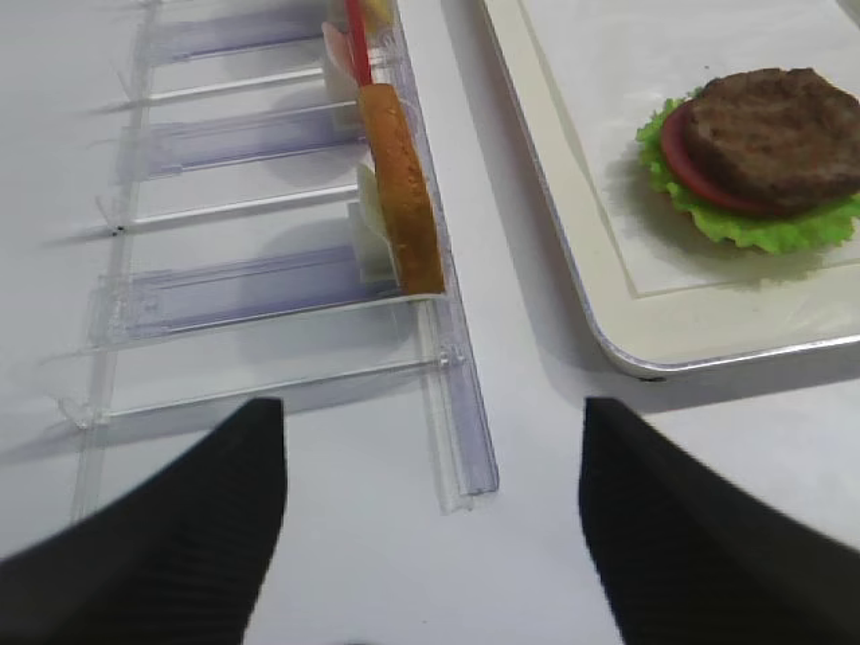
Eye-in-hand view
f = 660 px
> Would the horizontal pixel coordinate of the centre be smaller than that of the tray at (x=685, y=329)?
yes
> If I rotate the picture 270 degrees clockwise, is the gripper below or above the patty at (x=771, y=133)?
below
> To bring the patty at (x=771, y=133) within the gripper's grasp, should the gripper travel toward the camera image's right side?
yes
